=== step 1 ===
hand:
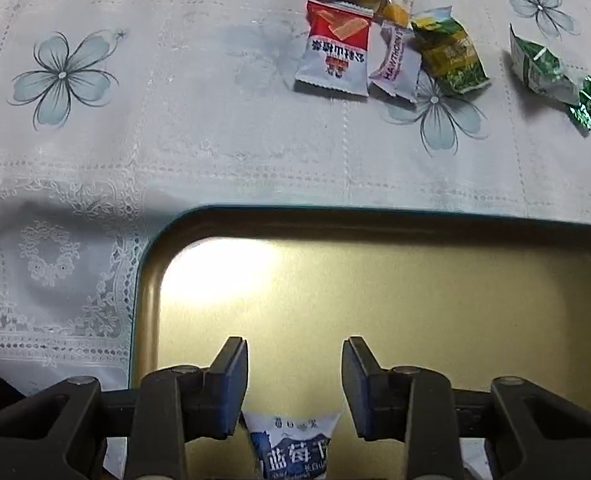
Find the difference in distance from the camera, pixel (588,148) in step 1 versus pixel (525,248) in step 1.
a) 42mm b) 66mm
a) 42mm
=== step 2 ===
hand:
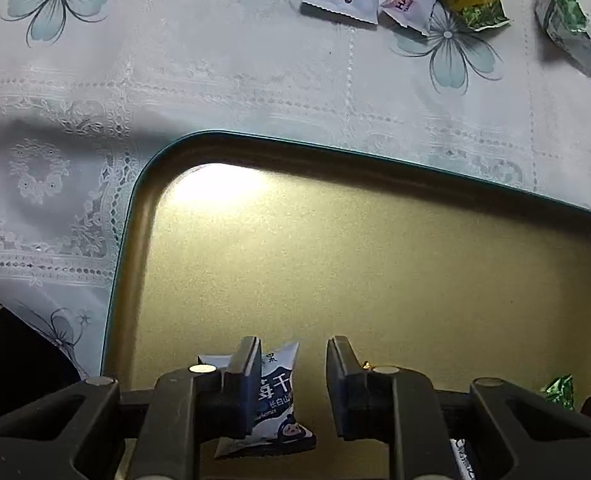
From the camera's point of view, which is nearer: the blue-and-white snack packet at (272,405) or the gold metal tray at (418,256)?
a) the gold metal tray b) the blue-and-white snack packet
b) the blue-and-white snack packet
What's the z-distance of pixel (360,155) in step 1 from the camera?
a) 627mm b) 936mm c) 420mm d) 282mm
d) 282mm
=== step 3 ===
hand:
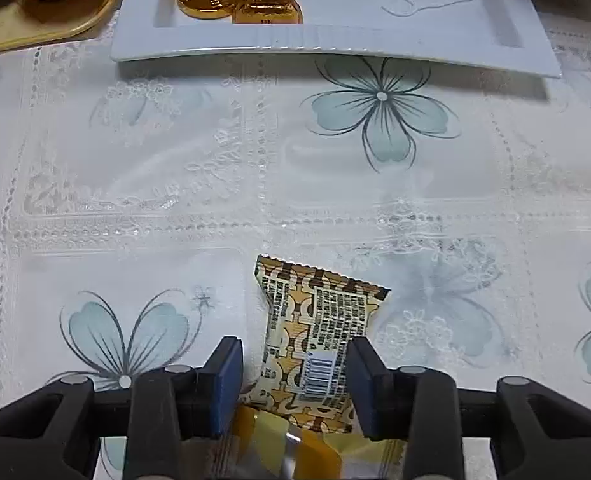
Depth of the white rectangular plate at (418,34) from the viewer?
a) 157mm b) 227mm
b) 227mm
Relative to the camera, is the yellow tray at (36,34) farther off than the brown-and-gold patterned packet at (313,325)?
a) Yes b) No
a) Yes
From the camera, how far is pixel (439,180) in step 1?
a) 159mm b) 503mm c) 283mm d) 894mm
c) 283mm
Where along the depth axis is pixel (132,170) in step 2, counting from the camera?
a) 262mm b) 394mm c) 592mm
a) 262mm
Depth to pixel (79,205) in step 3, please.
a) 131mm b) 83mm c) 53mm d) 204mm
d) 204mm
